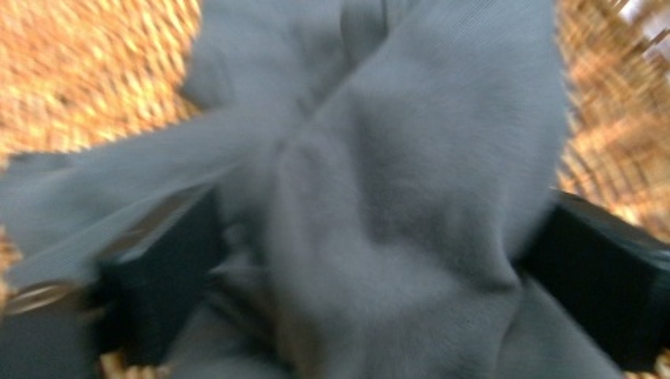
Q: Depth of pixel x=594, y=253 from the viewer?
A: Approximately 7.0 cm.
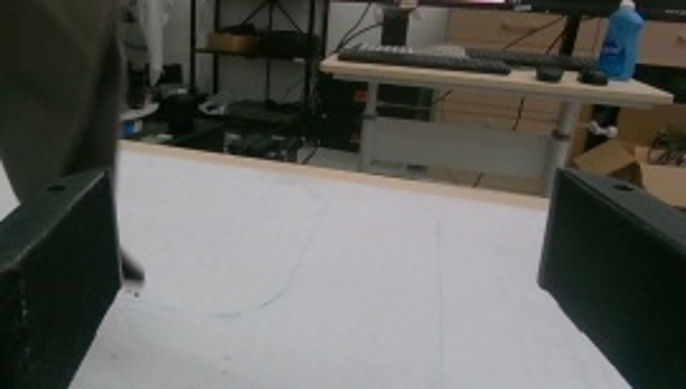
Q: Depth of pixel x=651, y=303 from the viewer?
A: Approximately 8.3 cm.
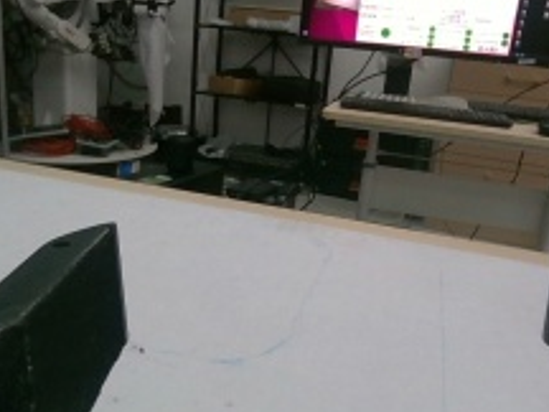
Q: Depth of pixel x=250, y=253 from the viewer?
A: Approximately 35.4 cm.
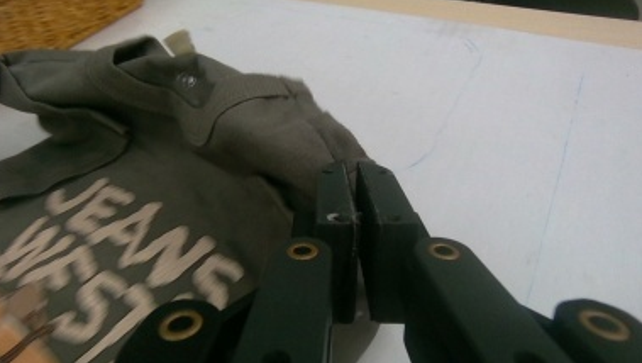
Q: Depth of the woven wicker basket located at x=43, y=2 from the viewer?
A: Approximately 35.4 cm.
